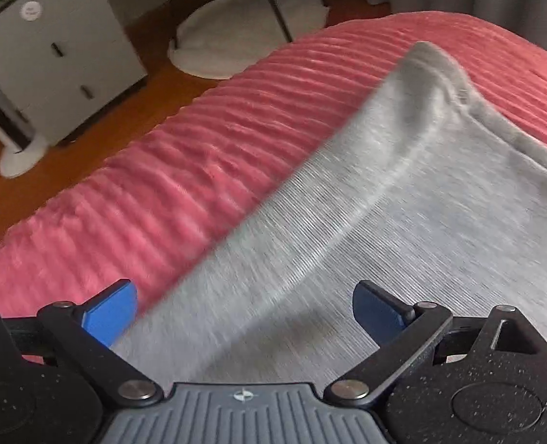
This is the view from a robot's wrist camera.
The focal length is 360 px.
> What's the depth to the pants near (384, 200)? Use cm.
approx. 19.4 centimeters
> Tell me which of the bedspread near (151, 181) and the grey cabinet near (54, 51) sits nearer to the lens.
the bedspread
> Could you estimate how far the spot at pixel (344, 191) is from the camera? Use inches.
approx. 7.8 inches
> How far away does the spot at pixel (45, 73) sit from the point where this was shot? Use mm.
approx. 818 millimeters
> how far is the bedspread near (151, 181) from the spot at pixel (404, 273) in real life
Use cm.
approx. 16.5 centimeters
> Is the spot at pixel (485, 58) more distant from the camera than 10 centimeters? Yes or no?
yes
